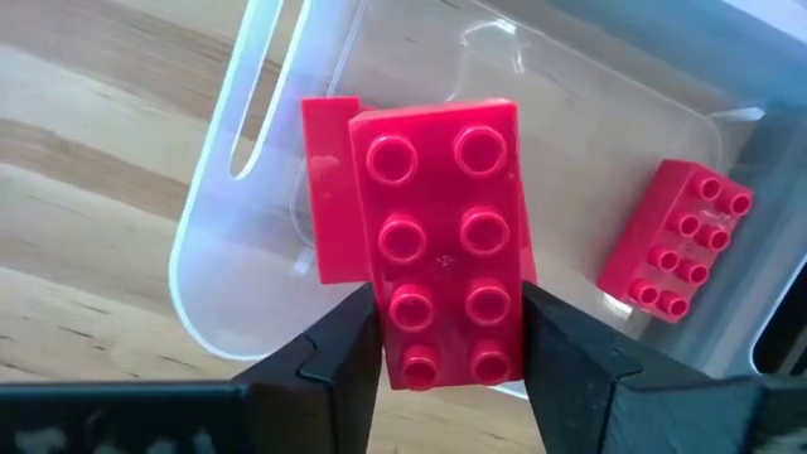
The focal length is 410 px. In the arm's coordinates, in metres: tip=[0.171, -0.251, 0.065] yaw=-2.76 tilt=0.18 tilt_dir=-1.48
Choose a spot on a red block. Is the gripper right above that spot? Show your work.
Red block: pixel (440, 216)
Spot straight below the gripper: (450, 297)
Offset right in the image ≈ -0.006 m
Offset up in the image ≈ 0.025 m
Image right, in the arm's axes = (cos(yaw), sin(yaw)) = (cos(-2.76), sin(-2.76)) = (-0.928, -0.372)
Image up, in the arm's axes = (-sin(yaw), cos(yaw)) = (0.372, -0.928)
Move = offset right * image right + offset up * image up = -0.006 * (-0.928, -0.372) + 0.025 * (0.372, -0.928) = (0.015, -0.021) m
New position = tip + move = (0.171, -0.251) + (0.015, -0.021) = (0.186, -0.272) m
Length of the move = sqrt(0.015^2 + (-0.021)^2) = 0.026 m
Lined up (within 0.02 m)? 0.026 >= 0.02, so no
